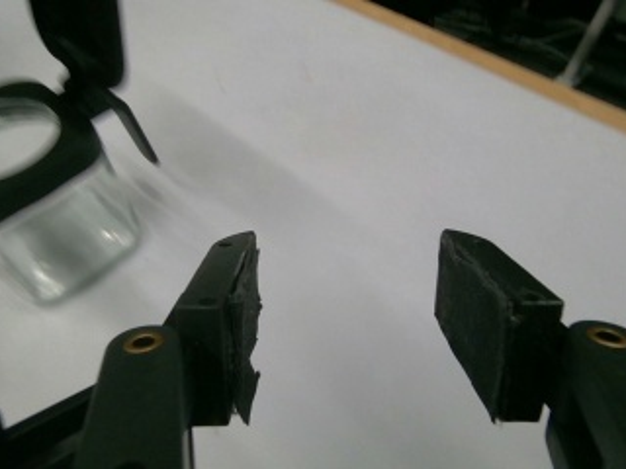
**At what distance from the camera does the jar at x=24, y=206 appear? Roughly is fine.**
Looks like 177mm.

**At what distance from the camera does the spot at x=374, y=325 appear? Roughly is fine.**
Looks like 229mm.

**At what distance from the camera does the spot at x=16, y=383 appear? Roughly is fine.**
Looks like 203mm.

**At what distance from the camera does the spot at x=443, y=73 appear? Roughly is fine.**
Looks like 379mm.

**At what distance from the camera does the spot at x=245, y=34 appear? Roughly is fine.**
Looks like 406mm.

**At what distance from the camera does the spot at x=503, y=88 appear? Roughly is fine.**
Looks like 370mm.

**closest to cam between the spot at x=110, y=255 and the spot at x=501, y=196?**
It looks like the spot at x=110, y=255 is nearer.

**how far apart the spot at x=501, y=196 and the jar at x=24, y=206
Roughly is fine.**
Approximately 276mm.

